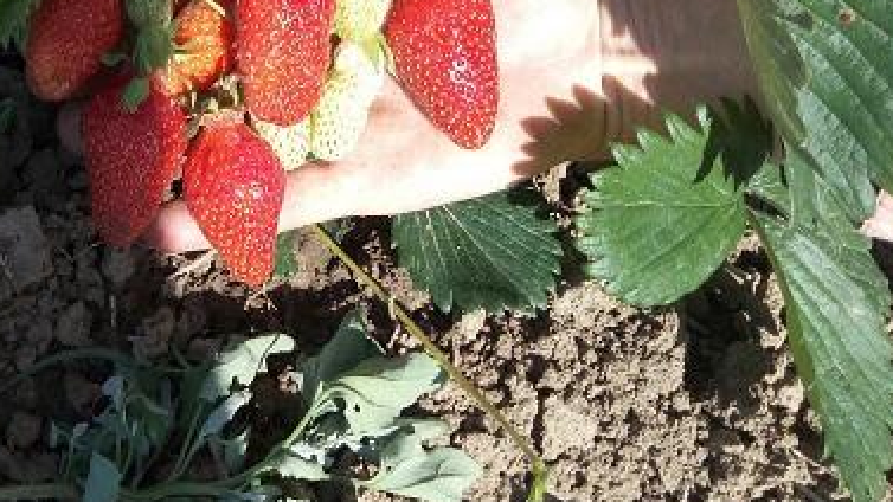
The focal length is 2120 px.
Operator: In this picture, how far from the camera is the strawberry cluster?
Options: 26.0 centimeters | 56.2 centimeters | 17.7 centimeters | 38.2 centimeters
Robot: 56.2 centimeters
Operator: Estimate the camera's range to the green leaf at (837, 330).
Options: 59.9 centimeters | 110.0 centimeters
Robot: 59.9 centimeters
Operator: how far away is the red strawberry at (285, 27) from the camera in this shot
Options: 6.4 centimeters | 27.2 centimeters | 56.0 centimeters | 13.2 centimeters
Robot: 56.0 centimeters
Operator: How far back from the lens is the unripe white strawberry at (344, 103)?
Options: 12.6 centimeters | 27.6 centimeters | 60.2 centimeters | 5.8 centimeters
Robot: 60.2 centimeters
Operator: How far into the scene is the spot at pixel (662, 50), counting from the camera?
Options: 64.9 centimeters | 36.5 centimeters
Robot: 64.9 centimeters
